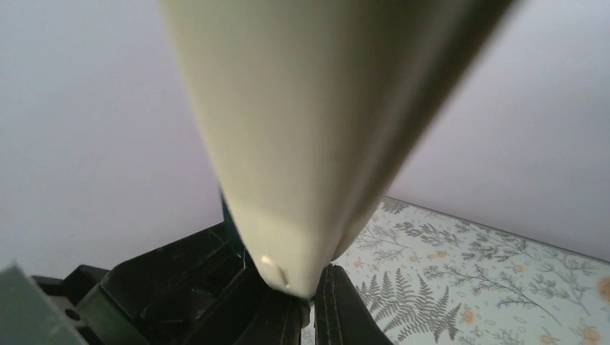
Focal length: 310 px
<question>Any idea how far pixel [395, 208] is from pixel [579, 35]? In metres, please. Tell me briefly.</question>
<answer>The vector from pixel [395, 208] to pixel [579, 35] has a length of 0.360 m.</answer>
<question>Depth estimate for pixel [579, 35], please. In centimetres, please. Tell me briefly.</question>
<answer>From where the picture was taken, pixel [579, 35] is about 25.0 cm away.</answer>
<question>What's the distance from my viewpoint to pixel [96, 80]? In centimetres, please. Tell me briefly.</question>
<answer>The range from the camera to pixel [96, 80] is 51.2 cm.</answer>
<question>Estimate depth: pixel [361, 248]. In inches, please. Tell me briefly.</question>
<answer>Pixel [361, 248] is at a depth of 20.6 in.</answer>
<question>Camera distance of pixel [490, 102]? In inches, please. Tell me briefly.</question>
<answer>Pixel [490, 102] sits 13.2 in from the camera.</answer>
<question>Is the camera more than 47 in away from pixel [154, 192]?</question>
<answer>No.</answer>
